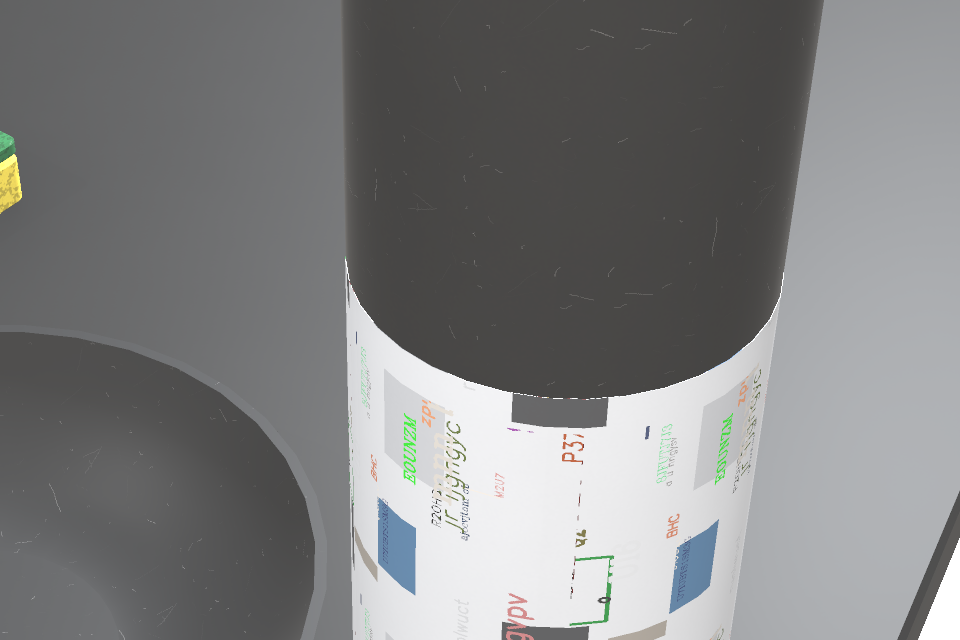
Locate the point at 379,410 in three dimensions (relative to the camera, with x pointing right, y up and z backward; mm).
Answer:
(-20, -18, -420)

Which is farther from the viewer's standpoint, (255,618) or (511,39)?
(255,618)

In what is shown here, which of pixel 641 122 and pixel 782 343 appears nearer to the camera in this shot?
pixel 641 122

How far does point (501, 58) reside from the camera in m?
0.35

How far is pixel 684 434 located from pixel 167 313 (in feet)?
0.92

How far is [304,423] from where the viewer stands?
614 mm

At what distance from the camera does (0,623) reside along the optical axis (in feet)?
1.79

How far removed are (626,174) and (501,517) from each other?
8.6cm

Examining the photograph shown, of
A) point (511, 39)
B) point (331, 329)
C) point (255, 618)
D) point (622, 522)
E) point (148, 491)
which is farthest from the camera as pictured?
point (331, 329)

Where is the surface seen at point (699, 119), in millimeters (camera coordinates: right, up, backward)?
(37, 34, -357)

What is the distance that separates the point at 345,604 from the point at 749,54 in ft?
0.82

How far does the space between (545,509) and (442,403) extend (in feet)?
0.10

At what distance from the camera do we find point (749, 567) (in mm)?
574

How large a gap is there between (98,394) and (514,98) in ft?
0.86

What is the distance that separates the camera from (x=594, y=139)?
0.35m

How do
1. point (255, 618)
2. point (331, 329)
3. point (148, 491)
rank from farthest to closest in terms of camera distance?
1. point (331, 329)
2. point (148, 491)
3. point (255, 618)

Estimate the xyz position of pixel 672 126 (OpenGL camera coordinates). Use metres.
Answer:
(0.032, 0.033, -0.356)

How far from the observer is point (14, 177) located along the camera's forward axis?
26.92 inches

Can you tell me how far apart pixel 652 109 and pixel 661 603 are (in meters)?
0.13

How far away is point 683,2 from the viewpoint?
1.127 ft

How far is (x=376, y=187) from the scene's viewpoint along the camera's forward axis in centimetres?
38.5

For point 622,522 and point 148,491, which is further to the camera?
point 148,491

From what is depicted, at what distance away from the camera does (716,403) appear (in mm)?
407
